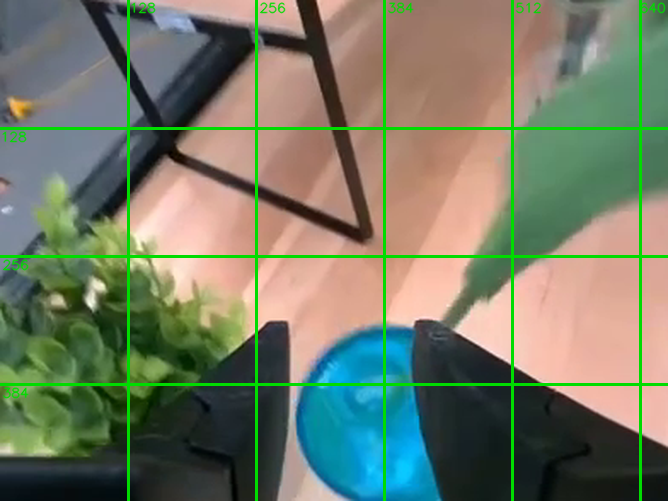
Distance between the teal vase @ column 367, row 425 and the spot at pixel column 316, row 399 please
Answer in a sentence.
The estimated distance from the spot at pixel column 316, row 399 to the teal vase @ column 367, row 425 is 0.021 m.
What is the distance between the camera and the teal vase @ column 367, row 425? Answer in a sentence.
The distance between the lens and the teal vase @ column 367, row 425 is 0.201 m.
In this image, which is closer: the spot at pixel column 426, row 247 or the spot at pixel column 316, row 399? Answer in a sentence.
From the camera's viewpoint, the closer of the spot at pixel column 426, row 247 and the spot at pixel column 316, row 399 is the spot at pixel column 316, row 399.
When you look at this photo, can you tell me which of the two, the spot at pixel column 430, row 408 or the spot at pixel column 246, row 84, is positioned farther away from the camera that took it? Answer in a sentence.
Of the spot at pixel column 430, row 408 and the spot at pixel column 246, row 84, the more remote from the camera is the spot at pixel column 246, row 84.
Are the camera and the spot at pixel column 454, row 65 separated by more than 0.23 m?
yes
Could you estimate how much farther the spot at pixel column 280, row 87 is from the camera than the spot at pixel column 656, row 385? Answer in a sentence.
Relative to the camera, the spot at pixel column 280, row 87 is deeper than the spot at pixel column 656, row 385 by 0.222 m.
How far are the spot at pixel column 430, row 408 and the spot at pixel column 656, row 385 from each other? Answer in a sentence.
Between the spot at pixel column 430, row 408 and the spot at pixel column 656, row 385, the distance is 0.226 m.
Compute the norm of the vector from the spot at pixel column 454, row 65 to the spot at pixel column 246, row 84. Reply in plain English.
Straight-line distance, the spot at pixel column 454, row 65 to the spot at pixel column 246, row 84: 0.187 m.
